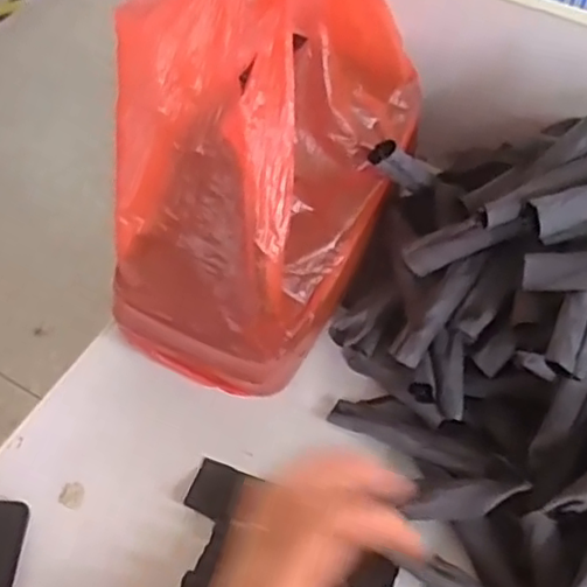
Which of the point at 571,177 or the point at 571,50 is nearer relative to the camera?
the point at 571,177

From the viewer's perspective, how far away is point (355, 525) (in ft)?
1.130

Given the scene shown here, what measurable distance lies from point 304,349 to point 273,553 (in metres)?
0.368

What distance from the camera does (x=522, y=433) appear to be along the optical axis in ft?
2.289

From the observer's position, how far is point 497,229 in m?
0.667

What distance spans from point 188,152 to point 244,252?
9.8 centimetres

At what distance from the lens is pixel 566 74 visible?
79.4 cm

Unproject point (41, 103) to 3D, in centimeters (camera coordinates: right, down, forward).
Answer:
(-79.9, -60.3, 232.6)

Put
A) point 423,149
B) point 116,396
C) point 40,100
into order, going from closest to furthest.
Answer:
point 116,396 < point 423,149 < point 40,100

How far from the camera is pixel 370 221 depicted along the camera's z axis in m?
0.744

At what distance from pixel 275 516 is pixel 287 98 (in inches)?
13.39

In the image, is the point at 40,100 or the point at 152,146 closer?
the point at 152,146

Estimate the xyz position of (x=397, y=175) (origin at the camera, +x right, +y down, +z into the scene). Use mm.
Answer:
(100, -113, 723)

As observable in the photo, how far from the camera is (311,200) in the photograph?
716 mm

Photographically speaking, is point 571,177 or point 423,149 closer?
point 571,177

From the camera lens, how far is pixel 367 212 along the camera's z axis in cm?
73.4

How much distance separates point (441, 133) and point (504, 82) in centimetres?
9.9

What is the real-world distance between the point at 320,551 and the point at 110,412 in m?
0.438

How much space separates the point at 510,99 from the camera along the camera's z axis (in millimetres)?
844

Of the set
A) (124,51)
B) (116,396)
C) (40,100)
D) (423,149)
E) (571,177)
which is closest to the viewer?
(124,51)

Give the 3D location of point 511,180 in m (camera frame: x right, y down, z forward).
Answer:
(0.209, -0.109, 0.727)

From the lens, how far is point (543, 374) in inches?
25.51

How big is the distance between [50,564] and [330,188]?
0.432 metres
